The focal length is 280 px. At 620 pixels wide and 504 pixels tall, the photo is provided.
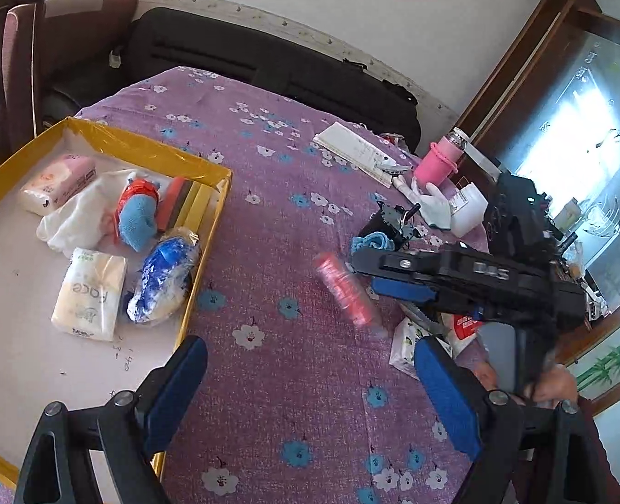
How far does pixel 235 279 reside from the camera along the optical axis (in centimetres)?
25.3

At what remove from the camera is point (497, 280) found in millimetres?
142

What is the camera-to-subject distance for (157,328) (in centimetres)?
18.1

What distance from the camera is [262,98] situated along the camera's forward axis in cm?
62.2

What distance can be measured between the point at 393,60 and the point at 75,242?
1932 millimetres

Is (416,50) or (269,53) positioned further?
(416,50)

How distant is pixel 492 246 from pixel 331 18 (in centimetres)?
175.0

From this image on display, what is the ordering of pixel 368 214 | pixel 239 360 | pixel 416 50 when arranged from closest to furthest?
pixel 239 360 → pixel 368 214 → pixel 416 50

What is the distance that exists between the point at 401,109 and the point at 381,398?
172.3cm

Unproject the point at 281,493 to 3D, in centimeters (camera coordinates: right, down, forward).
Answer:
(-2.0, 16.5, 14.1)

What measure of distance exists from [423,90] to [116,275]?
2.049m

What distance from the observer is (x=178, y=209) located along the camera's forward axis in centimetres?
24.5

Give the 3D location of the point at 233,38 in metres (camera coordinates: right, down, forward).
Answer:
(-0.419, -1.171, 1.180)

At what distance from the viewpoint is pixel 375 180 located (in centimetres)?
56.4

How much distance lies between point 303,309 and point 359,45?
178.9 cm

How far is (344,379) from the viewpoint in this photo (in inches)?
9.10

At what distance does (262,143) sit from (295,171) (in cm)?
9.0

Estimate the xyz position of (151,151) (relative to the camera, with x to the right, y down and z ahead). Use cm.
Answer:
(-17.5, -11.3, 26.5)

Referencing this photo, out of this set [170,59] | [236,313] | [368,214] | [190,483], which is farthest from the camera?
[170,59]

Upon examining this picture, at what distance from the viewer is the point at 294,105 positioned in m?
0.669

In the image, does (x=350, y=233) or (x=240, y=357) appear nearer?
(x=240, y=357)

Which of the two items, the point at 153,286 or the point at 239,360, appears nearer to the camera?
the point at 153,286

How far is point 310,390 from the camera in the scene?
0.692ft
